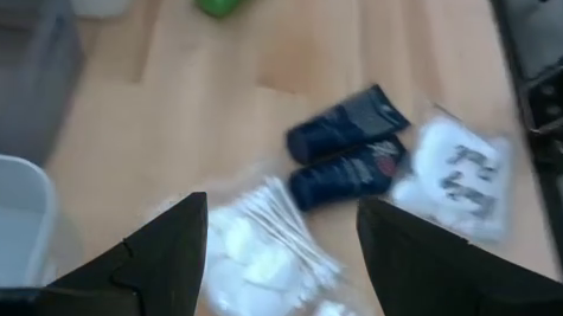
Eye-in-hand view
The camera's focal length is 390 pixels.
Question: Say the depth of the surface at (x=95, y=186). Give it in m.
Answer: I'd say 0.250 metres.

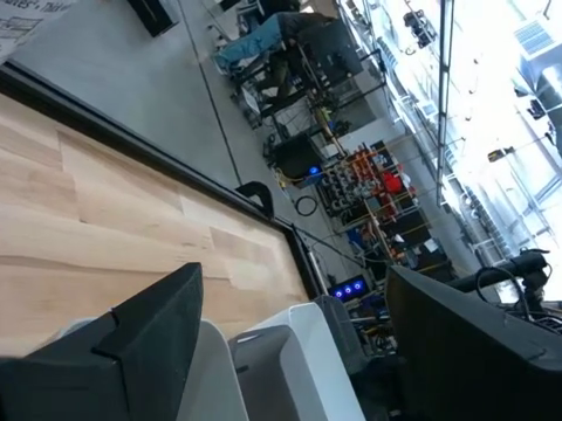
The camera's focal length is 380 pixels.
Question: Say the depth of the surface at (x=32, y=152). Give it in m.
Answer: I'd say 0.270 metres.

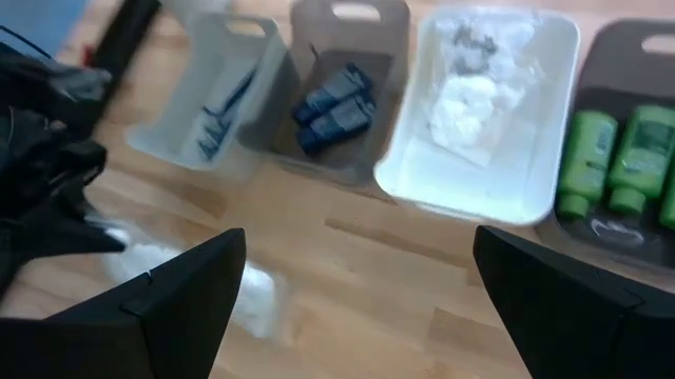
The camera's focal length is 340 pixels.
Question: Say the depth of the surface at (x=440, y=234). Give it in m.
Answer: I'd say 0.349 metres.

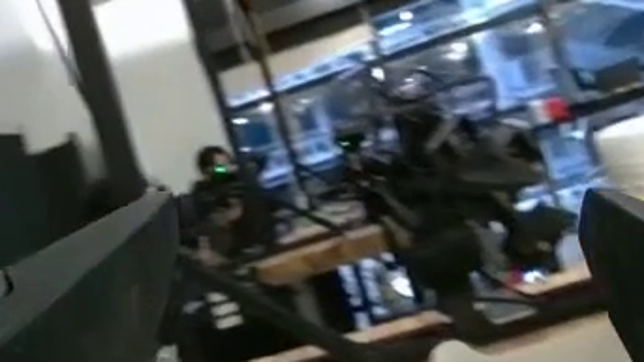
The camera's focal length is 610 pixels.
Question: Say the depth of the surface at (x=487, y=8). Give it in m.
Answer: I'd say 4.490 metres.

